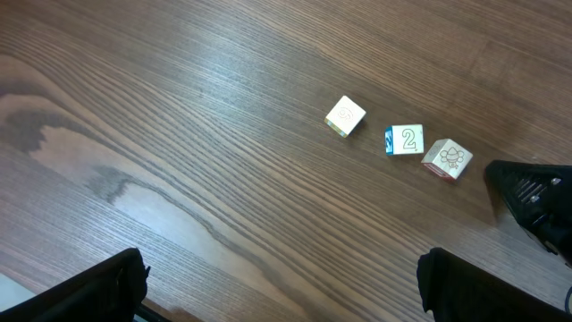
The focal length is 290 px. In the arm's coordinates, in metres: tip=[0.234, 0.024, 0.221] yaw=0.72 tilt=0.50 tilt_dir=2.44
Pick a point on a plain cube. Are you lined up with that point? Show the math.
Plain cube: at (346, 114)
Where the gripper would land: (301, 200)
Gap right in the picture ≈ 0.045 m
Gap up in the picture ≈ 0.091 m
Picture right, in the arm's axes = (cos(yaw), sin(yaw)) = (cos(0.72), sin(0.72)) = (0.752, 0.659)
Picture up, in the arm's axes = (-sin(yaw), cos(yaw)) = (-0.659, 0.752)
Move = gap right × picture right + gap up × picture up = 0.045 × (0.752, 0.659) + 0.091 × (-0.659, 0.752) = (-0.026, 0.098) m
New position = tip + move = (0.234, 0.024) + (-0.026, 0.098) = (0.208, 0.122) m
Distance to move = √((-0.026)² + 0.098²) = 0.101 m
Lined up (within 0.02 m)? 0.101 ≥ 0.02, so no
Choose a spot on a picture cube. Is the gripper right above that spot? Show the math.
Picture cube: at (448, 157)
Where the gripper would land: (301, 200)
Gap right in the picture ≈ 0.146 m
Gap up in the picture ≈ 0.048 m
Picture right, in the arm's axes = (cos(yaw), sin(yaw)) = (cos(0.72), sin(0.72)) = (0.752, 0.659)
Picture up, in the arm's axes = (-sin(yaw), cos(yaw)) = (-0.659, 0.752)
Move = gap right × picture right + gap up × picture up = 0.146 × (0.752, 0.659) + 0.048 × (-0.659, 0.752) = (0.078, 0.132) m
New position = tip + move = (0.234, 0.024) + (0.078, 0.132) = (0.312, 0.156) m
Distance to move = √(0.078² + 0.132²) = 0.153 m
Lined up (within 0.02 m)? 0.153 ≥ 0.02, so no
